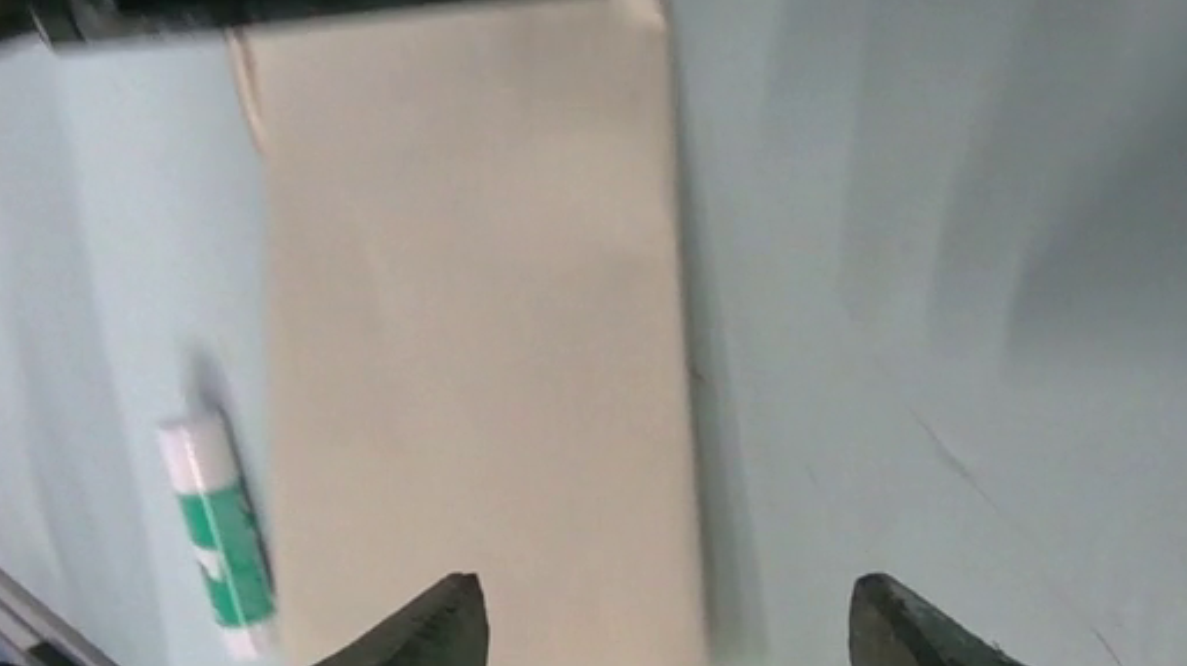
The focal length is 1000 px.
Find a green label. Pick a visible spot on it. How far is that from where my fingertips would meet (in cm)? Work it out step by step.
Where the fingertips would meet: pixel (663, 596), depth: about 14.9 cm
Green label: pixel (220, 521), depth: about 31.4 cm
Ahead = object depth - fingertip depth = 31.4 - 14.9 = 16.5 cm
Right of the fingertips: about -14.0 cm
Down from the fingertips: about -0.4 cm
Straight-line distance = sqrt(ahead^2 + right^2 + down^2) = sqrt(16.5^2 + (-14.0)^2 + (-0.4)^2) = 21.6 cm
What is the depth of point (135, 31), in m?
0.138
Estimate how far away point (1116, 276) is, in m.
0.143
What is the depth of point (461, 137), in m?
0.211
